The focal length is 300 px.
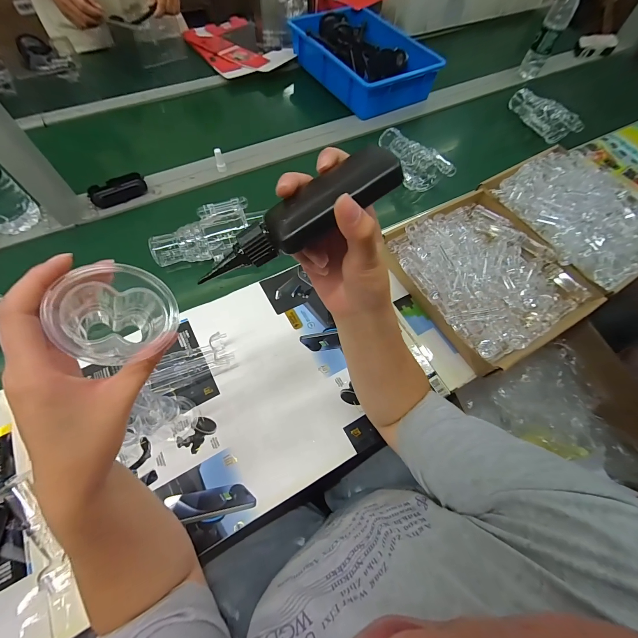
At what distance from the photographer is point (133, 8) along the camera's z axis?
0.885 metres

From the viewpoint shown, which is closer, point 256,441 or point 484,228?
point 256,441

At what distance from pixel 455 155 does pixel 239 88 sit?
33.15 inches

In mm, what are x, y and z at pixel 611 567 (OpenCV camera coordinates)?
(169, 144, 170)

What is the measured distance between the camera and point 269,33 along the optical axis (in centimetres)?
96.3

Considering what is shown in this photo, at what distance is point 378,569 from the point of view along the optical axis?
0.271 m

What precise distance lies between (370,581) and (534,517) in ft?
0.508

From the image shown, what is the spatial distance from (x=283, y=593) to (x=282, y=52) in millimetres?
1296

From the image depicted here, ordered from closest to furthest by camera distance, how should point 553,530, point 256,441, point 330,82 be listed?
point 553,530 → point 256,441 → point 330,82

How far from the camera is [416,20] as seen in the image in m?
1.047

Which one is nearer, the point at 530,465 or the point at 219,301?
the point at 530,465

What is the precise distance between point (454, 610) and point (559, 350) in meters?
0.667

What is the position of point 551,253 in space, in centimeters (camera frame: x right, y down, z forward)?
(43.4, -12.2, 55.1)

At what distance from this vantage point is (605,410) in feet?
1.962

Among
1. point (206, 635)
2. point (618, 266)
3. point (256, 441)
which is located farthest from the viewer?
point (618, 266)

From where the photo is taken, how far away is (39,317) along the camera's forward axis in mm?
169

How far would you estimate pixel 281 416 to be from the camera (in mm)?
447

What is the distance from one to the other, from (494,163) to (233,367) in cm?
113.9

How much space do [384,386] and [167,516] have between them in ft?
0.860

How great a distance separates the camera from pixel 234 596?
450mm

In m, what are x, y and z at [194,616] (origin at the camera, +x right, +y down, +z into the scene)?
(-0.113, 0.271, 0.269)

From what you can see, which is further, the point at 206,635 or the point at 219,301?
the point at 219,301

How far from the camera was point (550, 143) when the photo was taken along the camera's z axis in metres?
0.862
